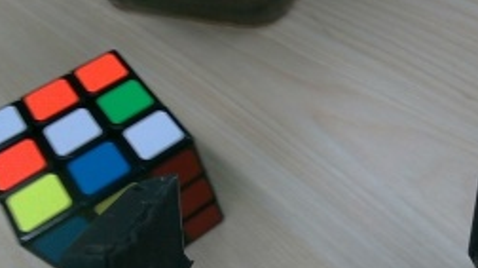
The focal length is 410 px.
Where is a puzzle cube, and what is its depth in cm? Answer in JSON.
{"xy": [90, 137], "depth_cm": 12.7}
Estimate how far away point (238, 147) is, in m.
0.194
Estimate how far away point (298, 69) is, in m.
0.219
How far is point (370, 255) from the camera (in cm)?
16.1
